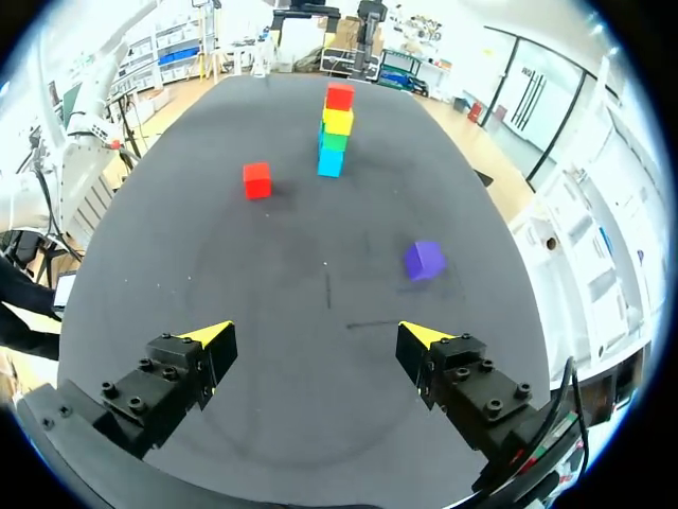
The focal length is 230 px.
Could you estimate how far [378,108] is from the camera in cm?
47.8

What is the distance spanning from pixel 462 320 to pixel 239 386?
0.735ft

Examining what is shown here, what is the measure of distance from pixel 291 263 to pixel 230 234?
7.5 centimetres

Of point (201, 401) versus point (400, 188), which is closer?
point (201, 401)

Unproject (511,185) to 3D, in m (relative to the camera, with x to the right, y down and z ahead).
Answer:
(2.284, -0.768, 1.964)

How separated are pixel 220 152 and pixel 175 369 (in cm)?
33.5

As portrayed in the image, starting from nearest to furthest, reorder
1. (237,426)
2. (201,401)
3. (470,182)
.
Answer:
(201,401)
(237,426)
(470,182)

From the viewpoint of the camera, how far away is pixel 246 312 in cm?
18.1

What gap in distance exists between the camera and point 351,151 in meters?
0.338

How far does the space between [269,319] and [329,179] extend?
19.5cm

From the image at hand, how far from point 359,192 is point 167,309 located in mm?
260

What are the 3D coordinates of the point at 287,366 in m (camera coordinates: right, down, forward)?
(-0.030, 0.096, 0.161)

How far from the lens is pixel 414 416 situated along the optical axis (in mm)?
142

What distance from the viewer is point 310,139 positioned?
0.345 meters

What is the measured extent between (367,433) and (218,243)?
0.228m

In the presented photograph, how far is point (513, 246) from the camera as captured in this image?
273 mm

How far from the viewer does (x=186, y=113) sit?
384mm

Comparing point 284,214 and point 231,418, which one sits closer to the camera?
point 231,418

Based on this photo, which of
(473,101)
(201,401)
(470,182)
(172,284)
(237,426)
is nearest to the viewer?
(201,401)

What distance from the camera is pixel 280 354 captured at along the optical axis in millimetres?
166

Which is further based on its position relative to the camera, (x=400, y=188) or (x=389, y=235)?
(x=400, y=188)

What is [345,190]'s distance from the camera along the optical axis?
282 millimetres

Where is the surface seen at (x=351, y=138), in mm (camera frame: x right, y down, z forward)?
(46, -194, 363)
